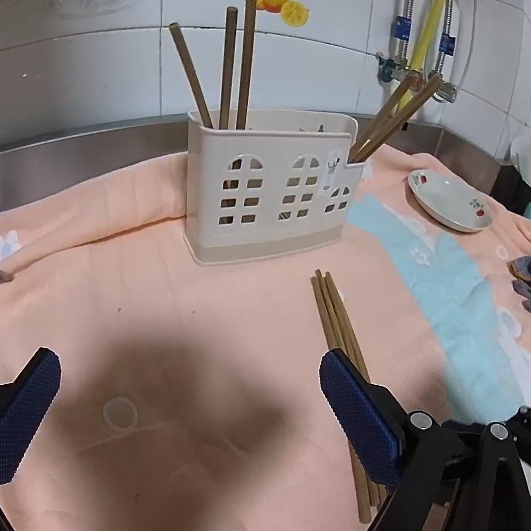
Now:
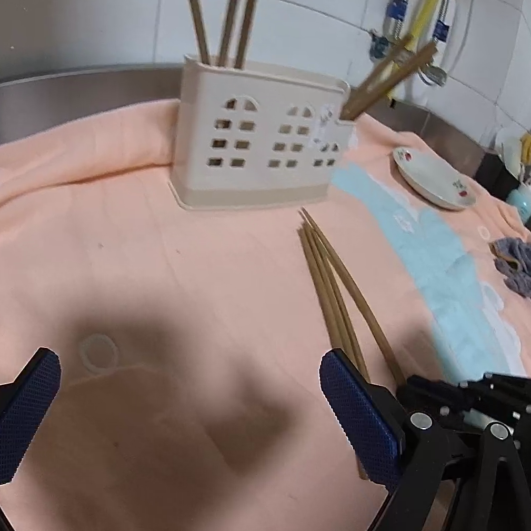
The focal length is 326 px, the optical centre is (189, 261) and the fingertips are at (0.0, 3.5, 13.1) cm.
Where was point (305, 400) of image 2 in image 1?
[310, 452]
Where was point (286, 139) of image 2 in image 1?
[294, 191]
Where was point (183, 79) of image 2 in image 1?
[189, 134]
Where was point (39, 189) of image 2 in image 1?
[58, 251]
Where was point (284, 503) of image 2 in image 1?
out of view
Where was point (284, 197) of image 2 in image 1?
[297, 244]
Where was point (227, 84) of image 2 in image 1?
[230, 145]
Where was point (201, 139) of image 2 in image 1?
[210, 200]
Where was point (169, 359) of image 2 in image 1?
[184, 416]
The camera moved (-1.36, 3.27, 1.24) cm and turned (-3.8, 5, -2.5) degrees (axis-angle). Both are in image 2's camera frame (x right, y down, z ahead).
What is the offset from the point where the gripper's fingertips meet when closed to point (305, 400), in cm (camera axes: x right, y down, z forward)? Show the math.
Same point in image 1: (310, 452)
Lens distortion: too large to triangulate
Estimated depth ≈ 19.0 cm
Right of the camera ≈ 7.6 cm
Down from the camera ≈ 9.2 cm
From the fingertips = (right, down, depth) - fingertips = (7.6, 9.2, 19.0) - (0.0, 3.5, 13.1) = (7.6, 5.7, 5.9) cm
Between the fingers? no
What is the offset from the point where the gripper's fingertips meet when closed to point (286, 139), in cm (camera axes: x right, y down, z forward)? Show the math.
Same point in image 1: (294, 191)
Lens distortion: too large to triangulate
Estimated depth ≈ 28.3 cm
Right of the camera ≈ 9.1 cm
Down from the camera ≈ -11.5 cm
From the fingertips = (right, down, depth) - fingertips = (9.1, -11.5, 28.3) - (0.0, 3.5, 13.1) = (9.1, -15.0, 15.2) cm
Between the fingers? no
